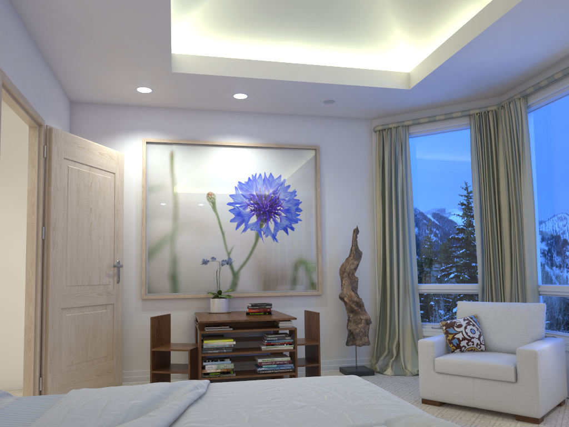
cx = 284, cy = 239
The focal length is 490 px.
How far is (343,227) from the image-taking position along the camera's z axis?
4882mm

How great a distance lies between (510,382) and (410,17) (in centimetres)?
275

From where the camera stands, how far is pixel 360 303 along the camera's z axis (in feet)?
15.0

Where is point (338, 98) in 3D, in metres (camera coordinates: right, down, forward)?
(0.49, -1.27, 4.42)

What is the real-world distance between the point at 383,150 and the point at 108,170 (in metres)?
2.61

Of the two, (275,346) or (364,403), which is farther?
(275,346)

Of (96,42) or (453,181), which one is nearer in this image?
(96,42)

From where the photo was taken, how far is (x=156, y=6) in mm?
2869

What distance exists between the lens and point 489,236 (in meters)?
4.35

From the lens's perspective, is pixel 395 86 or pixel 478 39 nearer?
pixel 478 39

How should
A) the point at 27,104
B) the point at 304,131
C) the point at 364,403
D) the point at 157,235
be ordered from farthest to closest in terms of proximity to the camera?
the point at 304,131, the point at 157,235, the point at 27,104, the point at 364,403

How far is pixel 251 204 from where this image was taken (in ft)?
15.4

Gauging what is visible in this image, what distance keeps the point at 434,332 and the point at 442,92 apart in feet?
7.11

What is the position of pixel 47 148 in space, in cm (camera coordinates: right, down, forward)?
(-169, -66, 351)

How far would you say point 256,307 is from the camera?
13.4 feet

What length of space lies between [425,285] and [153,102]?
3.04 metres

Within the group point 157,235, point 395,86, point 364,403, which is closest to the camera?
point 364,403

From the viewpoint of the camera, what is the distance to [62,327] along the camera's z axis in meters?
3.57

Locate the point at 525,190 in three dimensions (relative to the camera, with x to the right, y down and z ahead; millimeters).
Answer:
(1976, -405, 4027)

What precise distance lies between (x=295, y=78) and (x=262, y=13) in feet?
1.80

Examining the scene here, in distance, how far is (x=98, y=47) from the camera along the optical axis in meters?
3.37

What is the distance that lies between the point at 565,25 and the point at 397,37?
1.30 meters

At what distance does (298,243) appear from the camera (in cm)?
476
